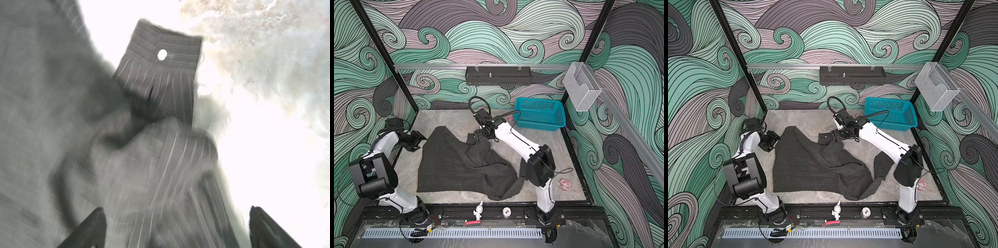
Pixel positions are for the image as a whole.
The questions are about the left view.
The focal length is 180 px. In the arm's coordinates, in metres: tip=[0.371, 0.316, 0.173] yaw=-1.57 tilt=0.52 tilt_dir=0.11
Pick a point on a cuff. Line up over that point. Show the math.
Cuff: at (163, 66)
Going straight down, the gripper lands at: (180, 158)
Offset right in the picture ≈ -0.024 m
Offset up in the picture ≈ 0.122 m
Picture right, in the arm's axes = (cos(yaw), sin(yaw)) = (cos(-1.57), sin(-1.57)) = (0.001, -1.000)
Picture up, in the arm's axes = (-sin(yaw), cos(yaw)) = (1.000, 0.001)
Move = offset right × picture right + offset up × picture up = -0.024 × (0.001, -1.000) + 0.122 × (1.000, 0.001) = (0.122, 0.024) m
Target = tip + move = (0.371, 0.316) + (0.122, 0.024) = (0.493, 0.340) m
Length of the move = √(0.122² + 0.024²) = 0.124 m
Lined up before moving (within 0.02 m)? 0.124 ≥ 0.02, so no
